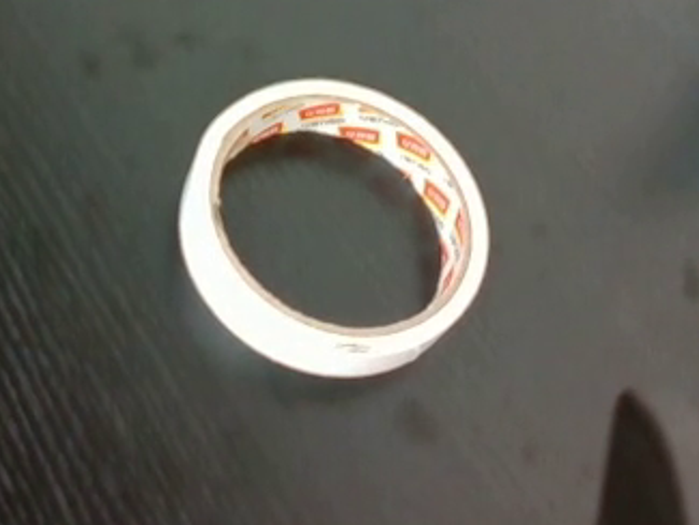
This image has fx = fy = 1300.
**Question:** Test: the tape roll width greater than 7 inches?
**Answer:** Nope.

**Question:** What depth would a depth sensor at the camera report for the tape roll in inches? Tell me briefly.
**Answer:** About 14.3 inches from the camera.

